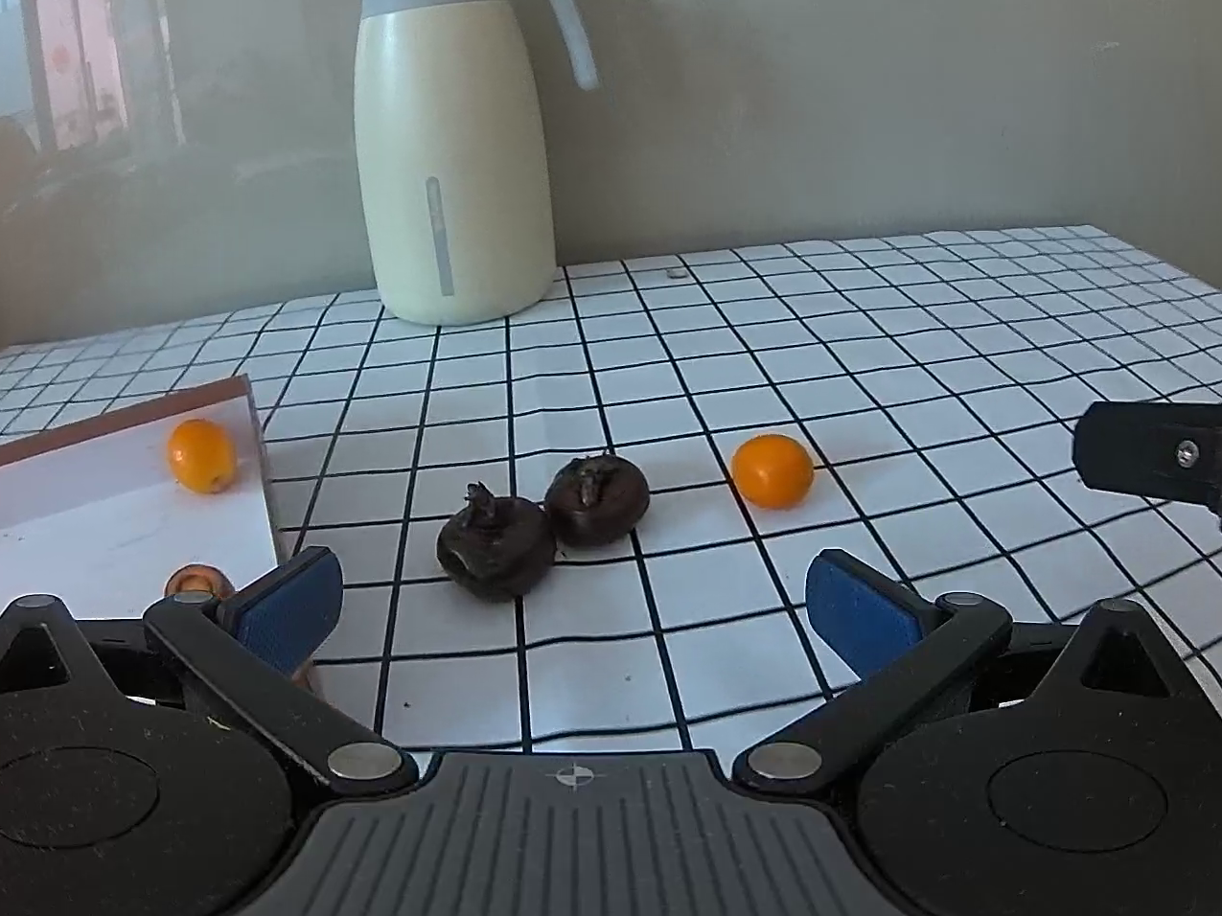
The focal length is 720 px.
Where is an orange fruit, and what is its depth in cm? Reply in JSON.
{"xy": [770, 466], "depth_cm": 27.2}
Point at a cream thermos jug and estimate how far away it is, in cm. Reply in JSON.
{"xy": [445, 103], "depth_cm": 41.4}
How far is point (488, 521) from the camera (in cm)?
25.0
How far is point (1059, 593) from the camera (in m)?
0.213
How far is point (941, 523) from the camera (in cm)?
26.0
